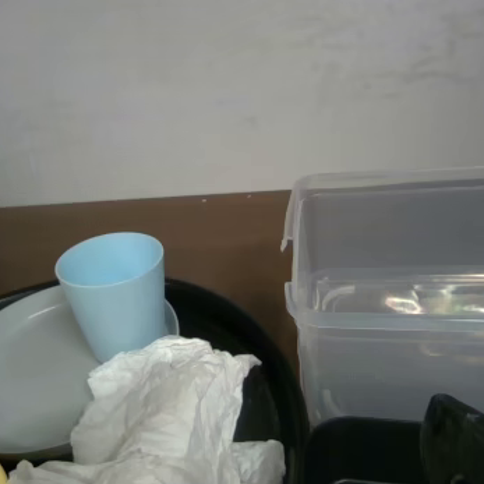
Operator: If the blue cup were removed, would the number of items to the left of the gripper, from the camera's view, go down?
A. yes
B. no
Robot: A.
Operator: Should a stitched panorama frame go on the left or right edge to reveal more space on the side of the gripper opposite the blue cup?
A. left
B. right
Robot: B.
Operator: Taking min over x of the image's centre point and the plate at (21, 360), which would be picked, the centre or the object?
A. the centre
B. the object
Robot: B.
